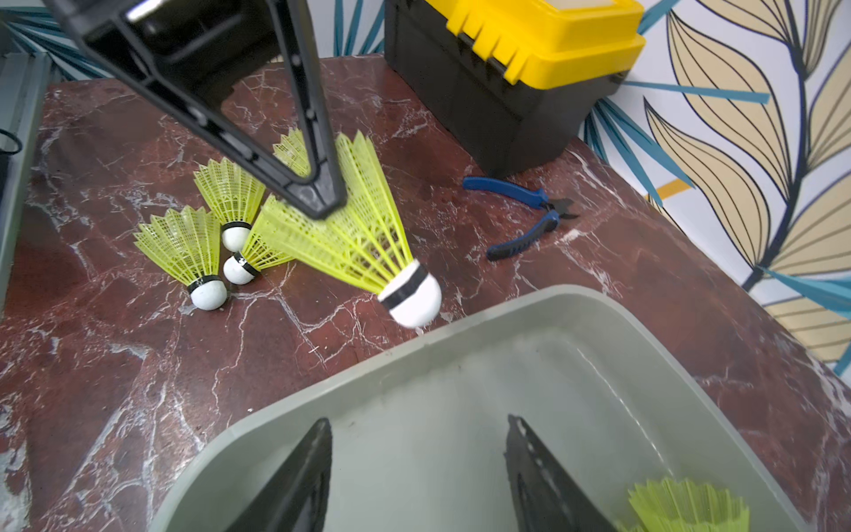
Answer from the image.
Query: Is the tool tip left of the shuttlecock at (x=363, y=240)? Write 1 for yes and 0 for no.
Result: 0
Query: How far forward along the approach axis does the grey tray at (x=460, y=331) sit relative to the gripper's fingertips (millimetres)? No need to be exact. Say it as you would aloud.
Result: One hundred fifteen millimetres
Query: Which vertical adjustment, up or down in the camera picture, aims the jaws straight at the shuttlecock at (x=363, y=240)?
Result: Up
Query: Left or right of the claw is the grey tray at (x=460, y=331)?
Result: Right
